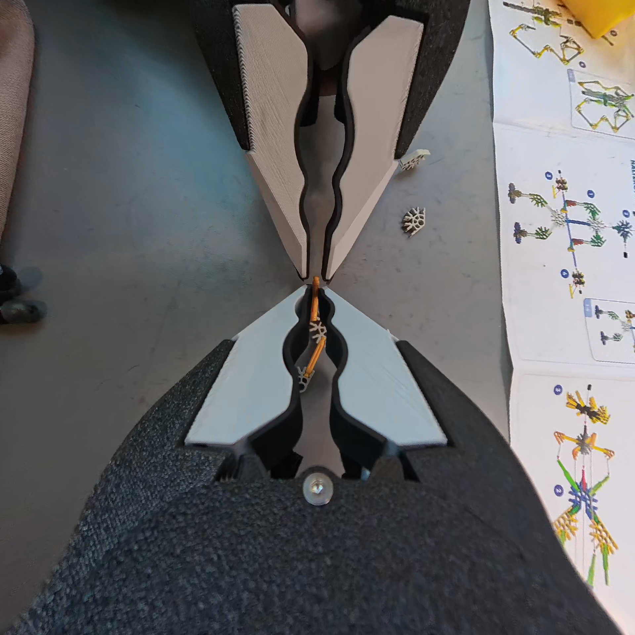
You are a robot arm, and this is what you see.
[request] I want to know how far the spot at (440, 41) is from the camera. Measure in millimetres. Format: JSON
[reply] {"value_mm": 94}
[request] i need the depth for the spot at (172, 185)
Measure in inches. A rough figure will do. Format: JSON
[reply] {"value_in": 6}
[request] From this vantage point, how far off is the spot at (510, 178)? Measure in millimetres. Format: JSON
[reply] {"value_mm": 200}
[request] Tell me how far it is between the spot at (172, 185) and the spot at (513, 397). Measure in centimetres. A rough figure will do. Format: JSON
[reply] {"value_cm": 25}
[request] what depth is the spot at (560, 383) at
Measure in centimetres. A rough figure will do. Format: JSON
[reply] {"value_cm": 18}
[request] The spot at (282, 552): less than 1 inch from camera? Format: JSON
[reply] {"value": false}
